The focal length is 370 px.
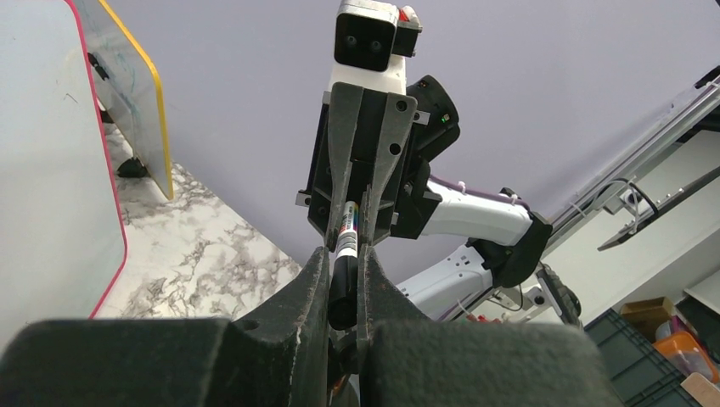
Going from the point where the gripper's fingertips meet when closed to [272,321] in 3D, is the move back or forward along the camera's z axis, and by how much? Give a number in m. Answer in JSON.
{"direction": "back", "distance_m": 0.073}

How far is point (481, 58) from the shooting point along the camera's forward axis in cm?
70.5

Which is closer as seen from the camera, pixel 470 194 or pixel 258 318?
pixel 258 318

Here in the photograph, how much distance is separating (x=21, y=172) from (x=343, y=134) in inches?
9.81

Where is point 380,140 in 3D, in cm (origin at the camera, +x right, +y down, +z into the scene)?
(1.1, -4.5, 24.6)

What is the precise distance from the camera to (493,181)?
78.0 cm

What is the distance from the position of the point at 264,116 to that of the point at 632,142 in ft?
2.51

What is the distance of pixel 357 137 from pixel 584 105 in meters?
0.67

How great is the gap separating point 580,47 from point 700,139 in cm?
314.8

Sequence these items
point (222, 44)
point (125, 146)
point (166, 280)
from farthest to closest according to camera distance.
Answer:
point (222, 44) > point (125, 146) > point (166, 280)

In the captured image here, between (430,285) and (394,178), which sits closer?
(394,178)

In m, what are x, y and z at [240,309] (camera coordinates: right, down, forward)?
(-0.199, 0.165, 0.595)

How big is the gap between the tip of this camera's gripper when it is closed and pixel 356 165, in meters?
0.10

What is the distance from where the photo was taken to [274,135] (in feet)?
2.62

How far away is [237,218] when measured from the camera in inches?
31.14

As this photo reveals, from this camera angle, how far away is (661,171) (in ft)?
9.36

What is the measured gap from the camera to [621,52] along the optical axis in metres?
0.69

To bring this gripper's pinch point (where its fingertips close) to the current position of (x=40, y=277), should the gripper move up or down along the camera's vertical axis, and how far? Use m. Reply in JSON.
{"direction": "down", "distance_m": 0.039}

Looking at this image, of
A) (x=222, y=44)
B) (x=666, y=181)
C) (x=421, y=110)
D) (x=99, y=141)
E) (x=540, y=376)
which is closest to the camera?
(x=540, y=376)

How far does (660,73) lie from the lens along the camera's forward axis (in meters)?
0.70

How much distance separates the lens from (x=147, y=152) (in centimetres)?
59.1

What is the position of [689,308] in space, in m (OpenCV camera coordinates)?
(2.309, 0.713, 2.582)

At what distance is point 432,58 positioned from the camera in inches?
27.93

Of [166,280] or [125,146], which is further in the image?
[125,146]

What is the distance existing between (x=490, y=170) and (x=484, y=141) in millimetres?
65

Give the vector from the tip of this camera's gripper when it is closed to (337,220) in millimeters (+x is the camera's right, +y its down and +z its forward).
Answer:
(-8, -11, 61)

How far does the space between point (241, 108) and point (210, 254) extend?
0.33 metres
